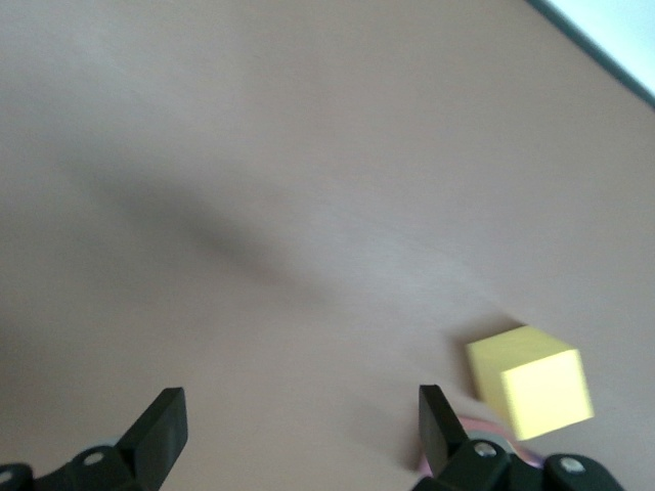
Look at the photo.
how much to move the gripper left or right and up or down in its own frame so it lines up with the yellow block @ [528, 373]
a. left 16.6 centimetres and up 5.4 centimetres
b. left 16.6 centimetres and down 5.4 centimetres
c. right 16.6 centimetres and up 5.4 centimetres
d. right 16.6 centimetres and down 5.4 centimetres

d

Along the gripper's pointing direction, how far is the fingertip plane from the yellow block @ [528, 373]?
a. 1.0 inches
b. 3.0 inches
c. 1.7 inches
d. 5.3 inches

d

